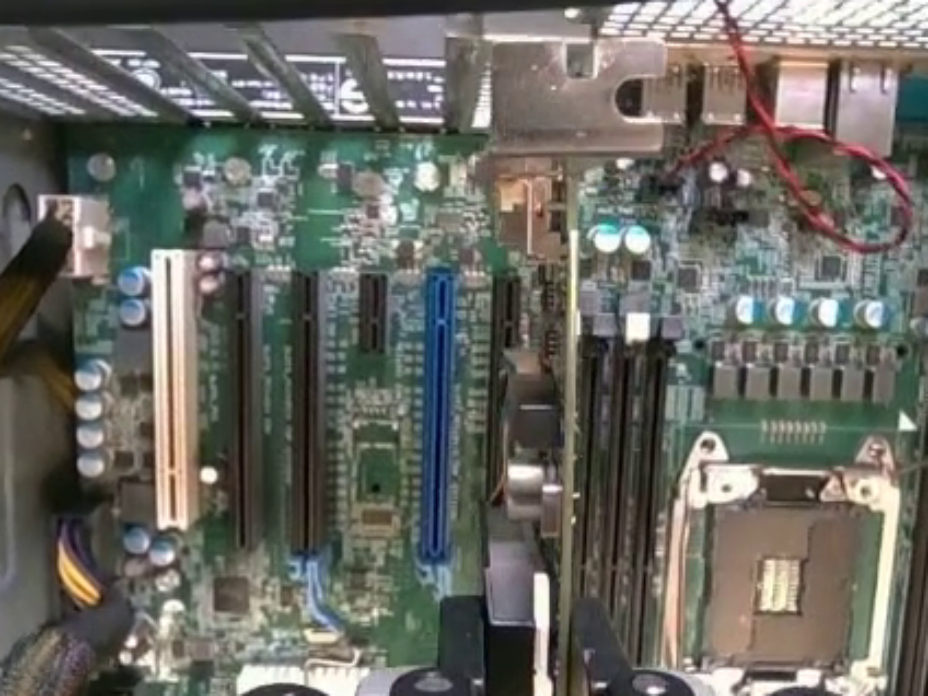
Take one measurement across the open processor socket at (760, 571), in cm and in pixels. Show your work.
Physical size ≈ 7.6 cm
Endpoints: (668, 566), (891, 579)
Apparent size = √((891 - 668)² + (579 - 566)²) = 223 px
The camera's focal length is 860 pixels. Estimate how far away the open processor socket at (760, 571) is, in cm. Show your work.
Depth = focal length × physical size / apparent size = 860 × 7.6 / 223 = 29.3 cm
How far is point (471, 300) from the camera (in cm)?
27.1
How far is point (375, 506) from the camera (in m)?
0.280
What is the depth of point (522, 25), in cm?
15.4
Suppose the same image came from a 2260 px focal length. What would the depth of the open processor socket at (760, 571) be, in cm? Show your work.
Depth = focal length × physical size / apparent size = 2260 × 7.6 / 223 = 77.0 cm
